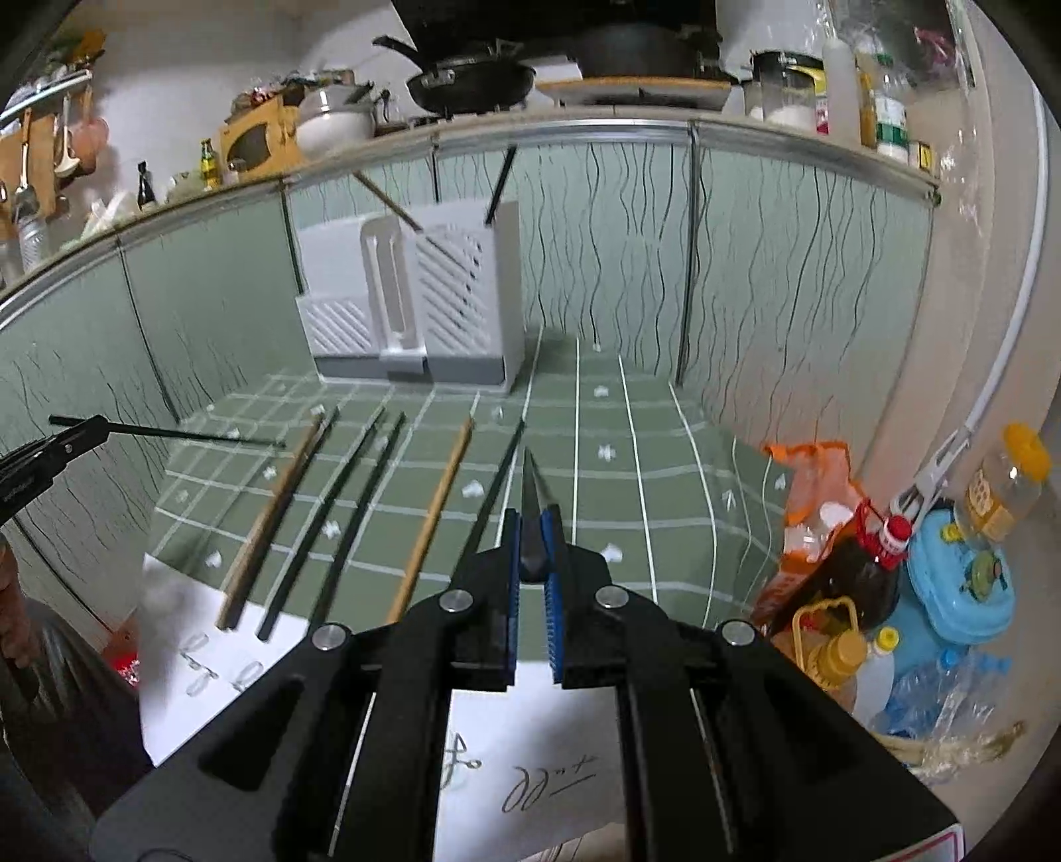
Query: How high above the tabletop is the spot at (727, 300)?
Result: ~2.3 cm
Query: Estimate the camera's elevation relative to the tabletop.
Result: ~20.9 cm
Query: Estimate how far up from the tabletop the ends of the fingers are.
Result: ~10.4 cm
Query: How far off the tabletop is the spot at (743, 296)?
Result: ~3.5 cm
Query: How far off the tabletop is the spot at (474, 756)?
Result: ~0.0 cm
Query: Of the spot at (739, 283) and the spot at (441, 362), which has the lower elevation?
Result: The spot at (441, 362)
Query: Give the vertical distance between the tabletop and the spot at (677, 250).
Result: ~9.0 cm
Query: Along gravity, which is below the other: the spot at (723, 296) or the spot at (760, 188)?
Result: The spot at (723, 296)
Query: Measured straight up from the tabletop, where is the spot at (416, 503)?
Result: ~0.0 cm
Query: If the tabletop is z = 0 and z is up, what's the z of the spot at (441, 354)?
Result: ~4.2 cm
